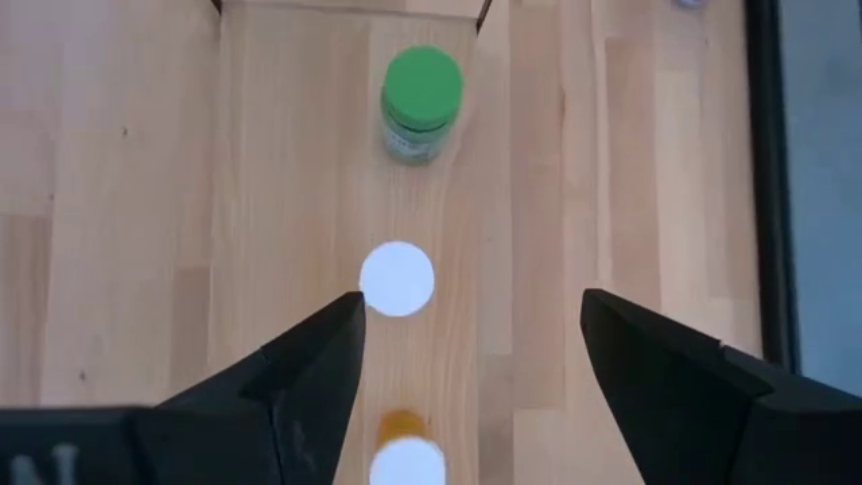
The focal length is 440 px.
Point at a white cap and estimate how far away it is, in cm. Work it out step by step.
Pixel: (408, 464)
Edge pixels: (373, 460), (443, 460)
Apparent size = 443 - 373 = 70 px
True size ~ 4.2 cm
Distance = focal length * true size / apparent size = 440 * 4.2 / 70 = 26.4 cm
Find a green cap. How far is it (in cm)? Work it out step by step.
Pixel: (423, 85)
Edge pixels: (422, 46), (422, 130)
Apparent size = 130 - 46 = 84 px
True size ~ 4.8 cm
Distance = focal length * true size / apparent size = 440 * 4.8 / 84 = 25.1 cm
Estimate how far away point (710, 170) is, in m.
0.416
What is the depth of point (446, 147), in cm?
34.6
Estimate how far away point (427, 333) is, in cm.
33.3
